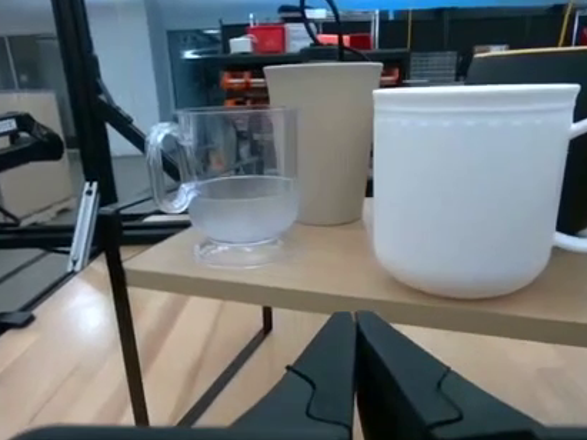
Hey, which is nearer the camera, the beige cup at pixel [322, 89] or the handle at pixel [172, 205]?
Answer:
The handle.
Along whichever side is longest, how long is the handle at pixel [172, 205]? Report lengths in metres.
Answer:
0.045 metres.
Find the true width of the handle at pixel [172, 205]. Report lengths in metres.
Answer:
0.019 metres.
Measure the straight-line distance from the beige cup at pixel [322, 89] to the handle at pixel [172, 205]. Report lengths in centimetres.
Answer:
12.0 centimetres.
